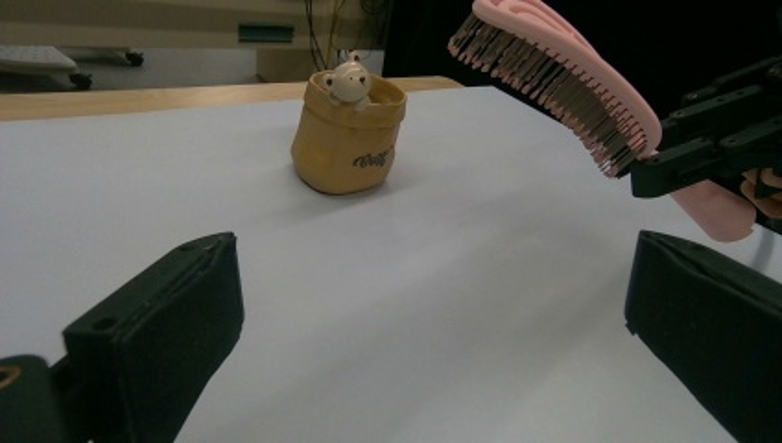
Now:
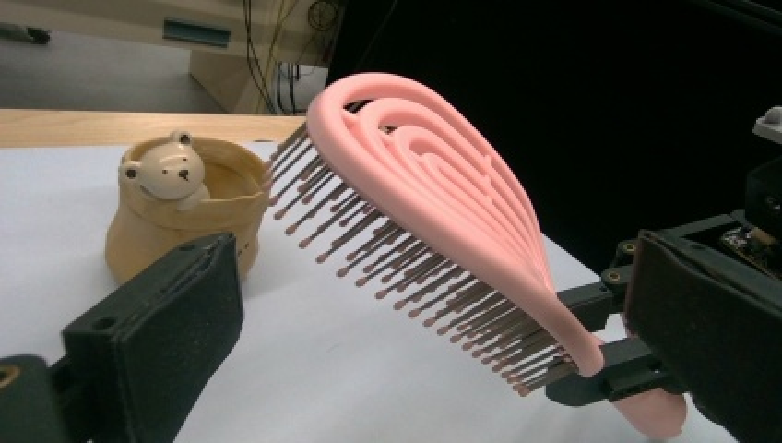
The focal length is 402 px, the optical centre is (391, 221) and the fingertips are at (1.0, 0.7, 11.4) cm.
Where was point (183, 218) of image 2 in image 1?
[356, 118]
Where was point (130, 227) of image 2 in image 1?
[316, 133]
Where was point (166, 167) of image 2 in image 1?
[351, 75]
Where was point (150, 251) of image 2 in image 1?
[329, 150]
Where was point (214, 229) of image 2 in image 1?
[373, 130]
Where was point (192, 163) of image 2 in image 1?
[365, 74]
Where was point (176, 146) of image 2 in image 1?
[353, 62]
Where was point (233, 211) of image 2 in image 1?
[387, 114]
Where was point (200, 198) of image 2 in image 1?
[367, 102]
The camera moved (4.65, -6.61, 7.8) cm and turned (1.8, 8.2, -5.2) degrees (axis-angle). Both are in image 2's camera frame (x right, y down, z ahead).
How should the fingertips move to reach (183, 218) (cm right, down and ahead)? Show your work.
Same point in image 1: (356, 118)
Lens distortion: small
Without the rotation = (356, 118) rotated by (-1.8, -8.2, 5.2) degrees = (307, 124)
Shift in x = 307 - 183 = 124 px
Pixels from centre = 307 - 391 = -84 px
Depth = (focal length * move right - pixels from centre * move ahead) / shift = (402 * 4.65 - (-84) * 7.8) / 124 = (1869.3 - (-655.2)) / 124 = 2524.5 / 124 = 20.4 cm
Right of the camera = (x - centre x) * depth / focal length = (183 - 391) * 20.4 / 402 = -10.6 cm
Down from the camera = (y - centre y) * depth / focal length = (218 - 221) * 20.4 / 402 = -0.2 cm
Offset = (right, down, depth) - fingertips = (-10.6, -0.2, 20.4) - (1.0, 0.7, 11.4) = (-11.6, -0.9, 9.0) cm
Between the fingers? no
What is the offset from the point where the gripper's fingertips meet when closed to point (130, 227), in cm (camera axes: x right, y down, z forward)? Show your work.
Same point in image 1: (316, 133)
Lens distortion: small
Without the rotation = (316, 133) rotated by (-1.8, -8.2, 5.2) degrees = (263, 134)
Shift in x = 263 - 130 = 133 px
Pixels from centre = 263 - 391 = -128 px
Depth = (focal length * move right - pixels from centre * move ahead) / shift = (402 * 4.65 - (-128) * 7.8) / 133 = (1869.3 - (-998.4)) / 133 = 2867.7 / 133 = 21.6 cm
Right of the camera ≈ -14.2 cm
Down from the camera ≈ 0.3 cm
Offset = (right, down, depth) - fingertips = (-14.2, 0.3, 21.6) - (1.0, 0.7, 11.4) = (-15.2, -0.4, 10.2) cm
Between the fingers? no
